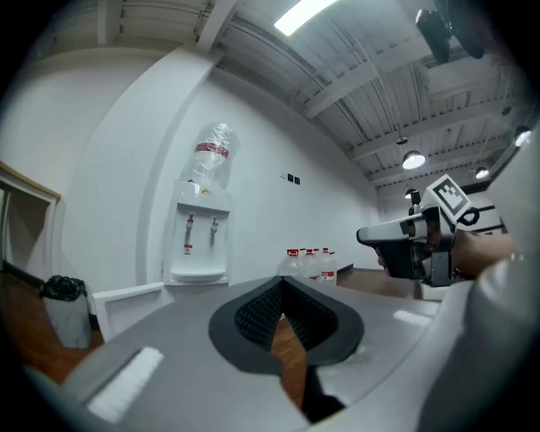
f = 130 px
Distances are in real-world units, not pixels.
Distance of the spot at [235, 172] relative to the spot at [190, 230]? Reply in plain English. About 31.6 inches.
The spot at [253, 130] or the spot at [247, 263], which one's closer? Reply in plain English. I'd say the spot at [247, 263].
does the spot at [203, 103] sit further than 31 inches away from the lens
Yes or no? yes
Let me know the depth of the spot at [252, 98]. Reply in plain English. It's roughly 55.8 inches from the lens.
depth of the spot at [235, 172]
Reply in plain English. Roughly 46.2 inches from the viewpoint.
